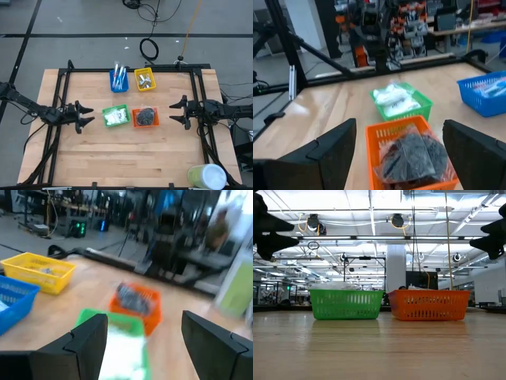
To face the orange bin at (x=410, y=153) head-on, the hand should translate 3.3 cm to the right and 11.7 cm down.
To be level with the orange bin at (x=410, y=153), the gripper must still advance 11.8 cm.
